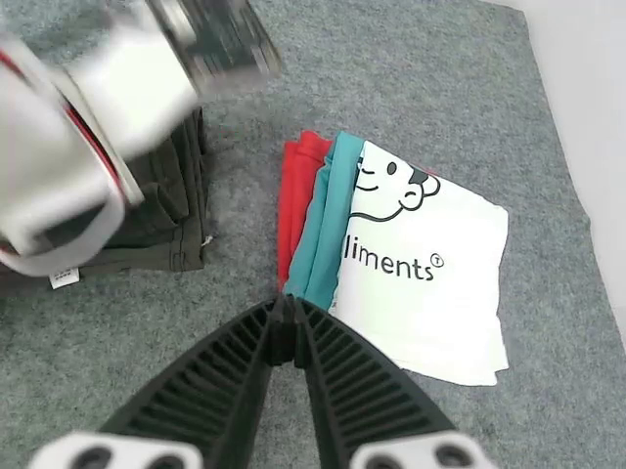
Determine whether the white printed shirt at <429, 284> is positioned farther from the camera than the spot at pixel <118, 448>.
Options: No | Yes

Yes

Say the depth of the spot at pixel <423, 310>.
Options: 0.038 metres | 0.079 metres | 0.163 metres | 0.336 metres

0.336 metres

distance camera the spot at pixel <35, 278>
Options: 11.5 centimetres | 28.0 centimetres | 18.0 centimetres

28.0 centimetres

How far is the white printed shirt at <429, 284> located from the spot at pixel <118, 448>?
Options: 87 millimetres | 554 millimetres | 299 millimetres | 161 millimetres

299 millimetres

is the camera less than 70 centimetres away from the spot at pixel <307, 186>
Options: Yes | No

Yes

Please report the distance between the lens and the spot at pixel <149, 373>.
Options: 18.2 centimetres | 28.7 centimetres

28.7 centimetres

